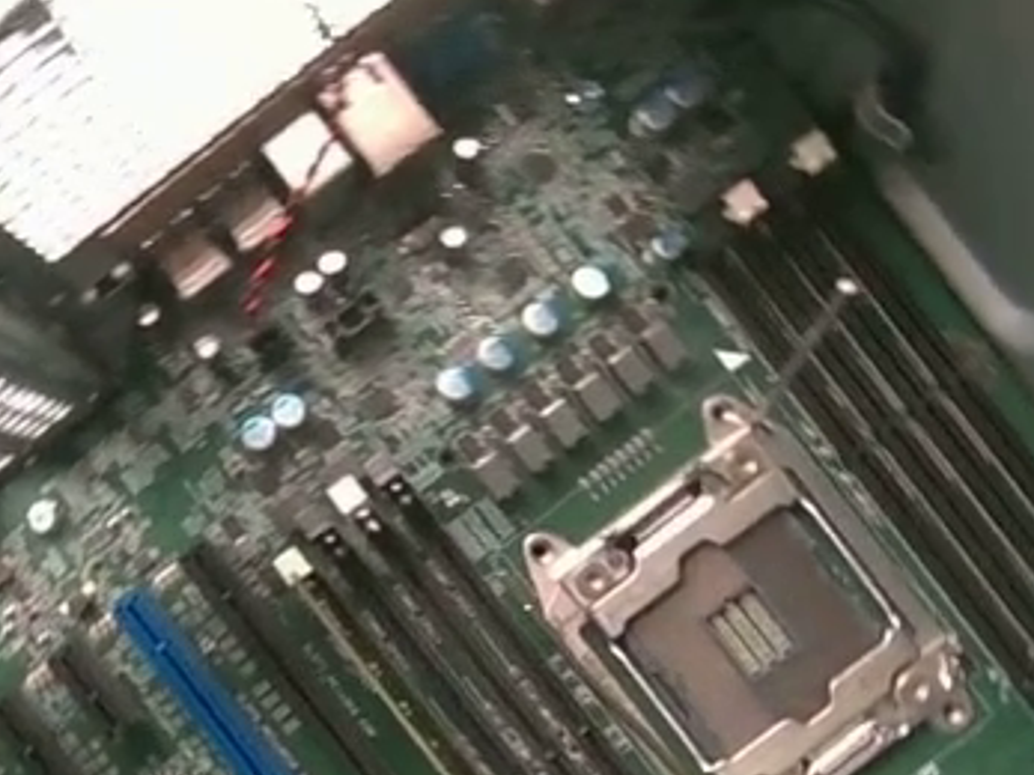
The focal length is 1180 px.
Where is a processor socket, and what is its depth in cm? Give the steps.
Pixel: (737, 609)
Edge pixels: (649, 498), (856, 771)
Size in the image = sqrt((856 - 649)^2 + (771 - 498)^2) = 343 px
Real size: about 8.4 cm
Distance = focal length * real size / size in the image = 1180 * 8.4 / 343 = 28.9 cm
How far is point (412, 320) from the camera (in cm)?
29.4
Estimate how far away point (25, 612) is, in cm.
29.6
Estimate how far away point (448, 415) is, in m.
0.29
